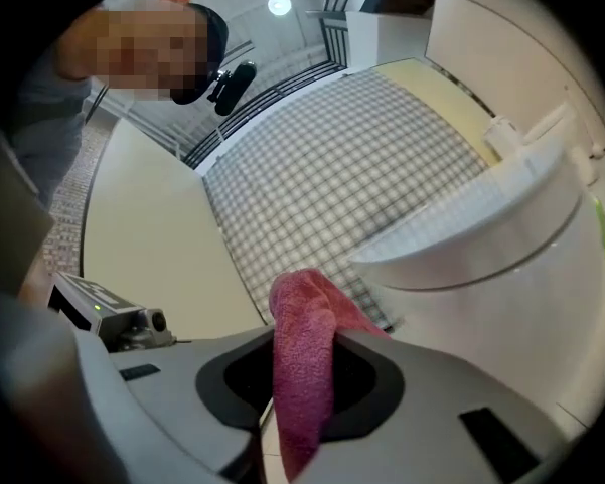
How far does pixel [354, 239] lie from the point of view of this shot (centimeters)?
Close to 75.4 cm.
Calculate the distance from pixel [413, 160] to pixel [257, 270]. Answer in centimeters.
~116.2 cm
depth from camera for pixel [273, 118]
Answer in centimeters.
About 101.3 cm from the camera.
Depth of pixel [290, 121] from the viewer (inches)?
About 37.9 in from the camera.
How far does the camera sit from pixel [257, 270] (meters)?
Roughly 0.928 m from the viewpoint.
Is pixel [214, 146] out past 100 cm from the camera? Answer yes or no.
Yes
